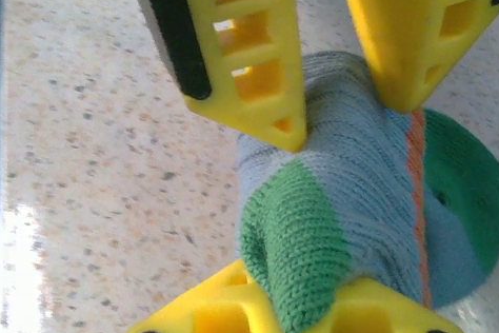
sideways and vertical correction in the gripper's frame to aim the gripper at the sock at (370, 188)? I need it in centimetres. 1.7 centimetres to the right / 2.0 centimetres up
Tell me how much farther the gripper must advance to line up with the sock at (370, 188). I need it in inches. 0.3 inches
